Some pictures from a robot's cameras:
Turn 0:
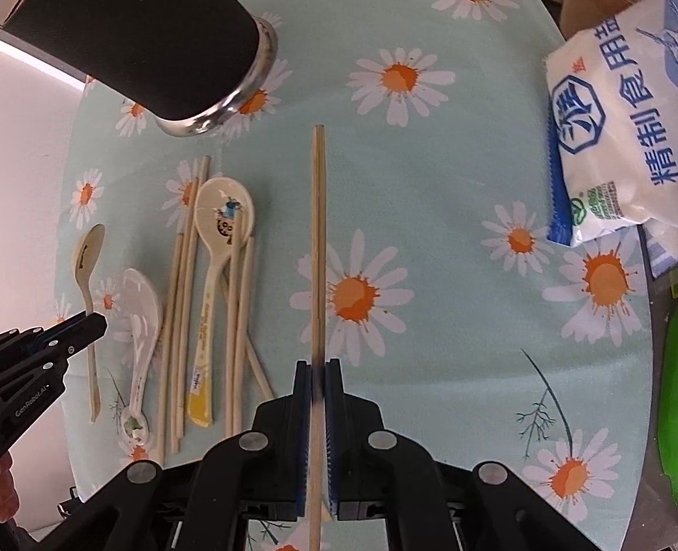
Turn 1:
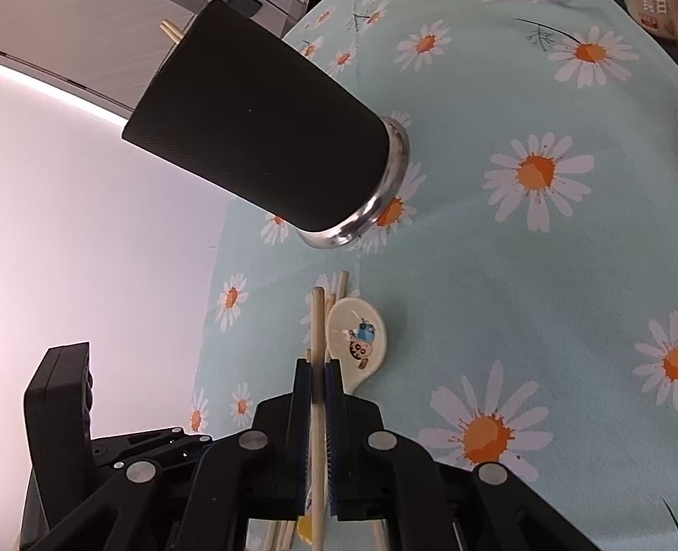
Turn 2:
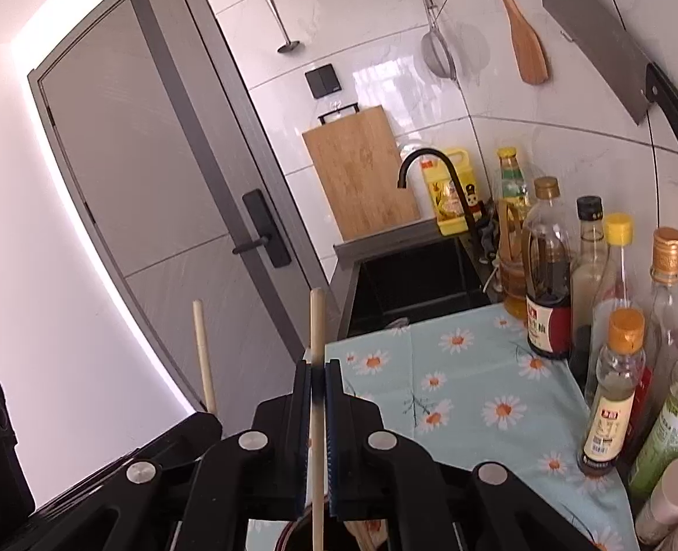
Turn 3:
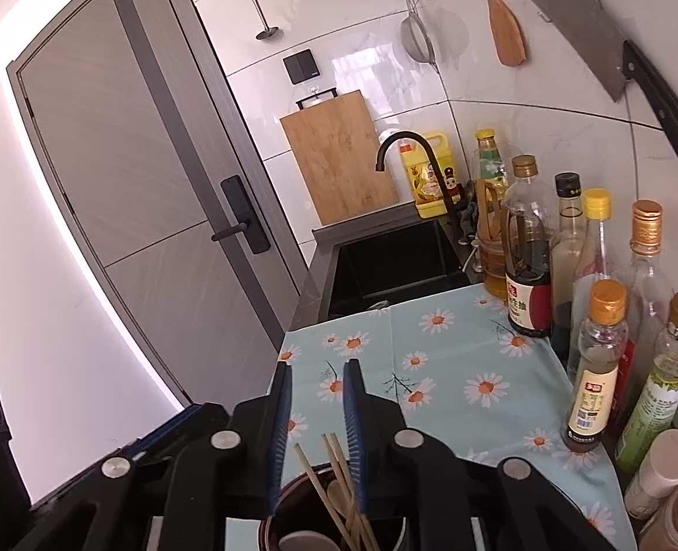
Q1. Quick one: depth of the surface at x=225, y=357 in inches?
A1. 58.2in

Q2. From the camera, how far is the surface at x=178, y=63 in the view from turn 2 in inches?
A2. 37.7in

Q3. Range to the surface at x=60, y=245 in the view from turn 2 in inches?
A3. 45.9in

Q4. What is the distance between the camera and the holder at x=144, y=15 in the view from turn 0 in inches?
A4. 5.1in

